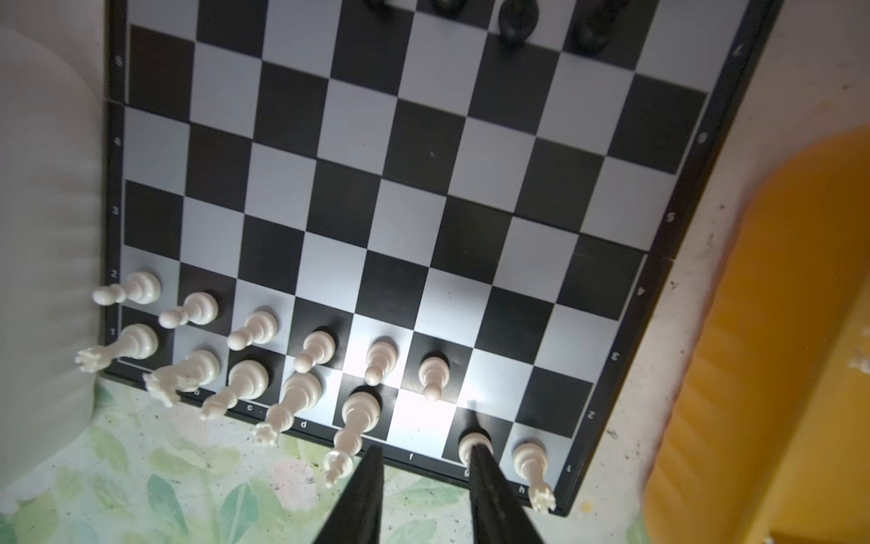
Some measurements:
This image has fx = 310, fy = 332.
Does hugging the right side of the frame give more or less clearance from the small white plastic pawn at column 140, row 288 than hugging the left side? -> more
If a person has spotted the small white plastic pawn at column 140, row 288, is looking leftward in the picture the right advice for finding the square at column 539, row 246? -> no
